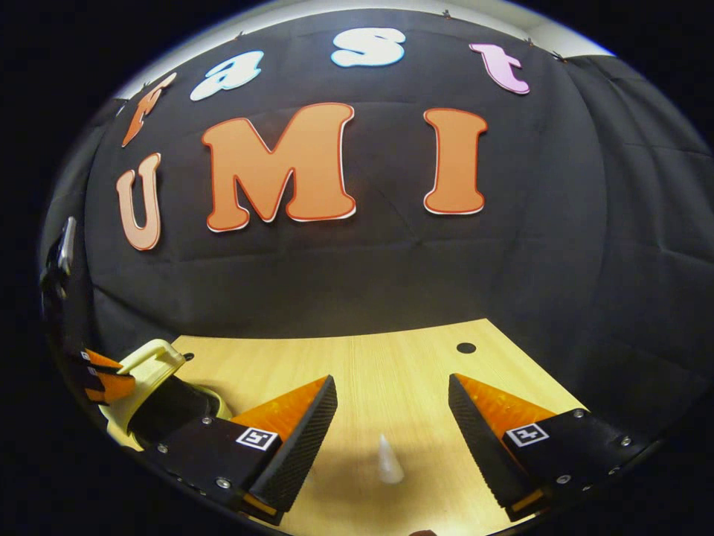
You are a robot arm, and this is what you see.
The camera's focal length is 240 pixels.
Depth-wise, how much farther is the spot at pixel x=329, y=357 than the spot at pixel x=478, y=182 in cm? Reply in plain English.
9 cm more distance.
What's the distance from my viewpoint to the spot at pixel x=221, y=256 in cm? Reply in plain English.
Close to 54 cm.
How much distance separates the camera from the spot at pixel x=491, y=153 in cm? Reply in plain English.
Roughly 47 cm.
